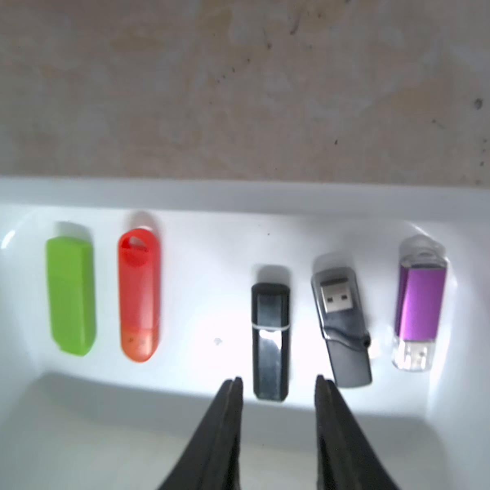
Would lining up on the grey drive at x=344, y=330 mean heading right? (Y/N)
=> Y.
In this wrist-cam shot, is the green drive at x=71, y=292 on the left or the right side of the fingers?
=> Hmm, left.
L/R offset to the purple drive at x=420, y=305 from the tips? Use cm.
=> Around 6.5 cm right.
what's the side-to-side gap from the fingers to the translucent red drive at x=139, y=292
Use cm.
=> 6.1 cm left or so.
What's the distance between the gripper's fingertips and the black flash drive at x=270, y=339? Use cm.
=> My estimate: 3.6 cm.
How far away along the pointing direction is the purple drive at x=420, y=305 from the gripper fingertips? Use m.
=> I'd say 0.032 m.
